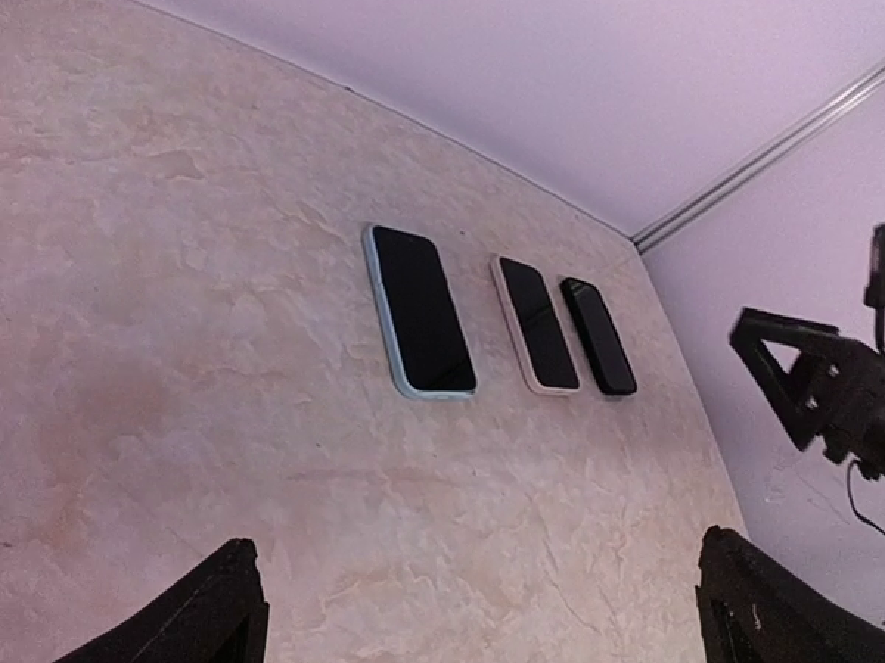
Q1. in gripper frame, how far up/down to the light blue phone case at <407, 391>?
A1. You'd move 121 millimeters down.

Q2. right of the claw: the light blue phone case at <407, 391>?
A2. No

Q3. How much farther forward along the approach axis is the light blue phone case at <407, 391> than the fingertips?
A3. The light blue phone case at <407, 391>: 238 millimeters.

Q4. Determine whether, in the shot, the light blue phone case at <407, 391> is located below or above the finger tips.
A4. The light blue phone case at <407, 391> appears above the finger tips in the shot.

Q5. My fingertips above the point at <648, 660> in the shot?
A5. Yes.

